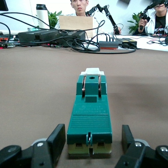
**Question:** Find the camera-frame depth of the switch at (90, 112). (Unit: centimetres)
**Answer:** Somewhere near 15.6 centimetres.

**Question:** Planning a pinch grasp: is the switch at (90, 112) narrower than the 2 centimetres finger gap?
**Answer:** nope

